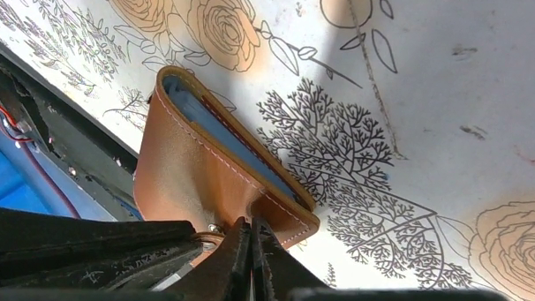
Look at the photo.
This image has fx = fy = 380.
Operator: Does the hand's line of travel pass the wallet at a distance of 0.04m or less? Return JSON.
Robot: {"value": true}
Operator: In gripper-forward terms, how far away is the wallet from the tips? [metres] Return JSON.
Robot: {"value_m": 0.009}
